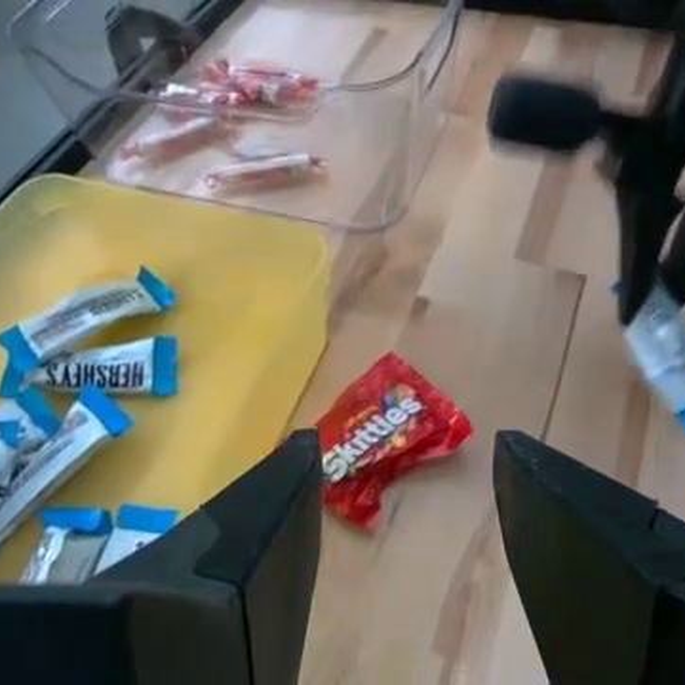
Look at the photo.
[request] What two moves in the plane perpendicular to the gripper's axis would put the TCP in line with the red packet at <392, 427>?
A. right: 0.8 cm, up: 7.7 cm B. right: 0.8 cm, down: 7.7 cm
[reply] B
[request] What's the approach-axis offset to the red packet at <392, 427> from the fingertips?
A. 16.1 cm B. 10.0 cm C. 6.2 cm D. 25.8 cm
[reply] A
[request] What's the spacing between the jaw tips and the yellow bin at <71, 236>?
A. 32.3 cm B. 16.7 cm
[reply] A
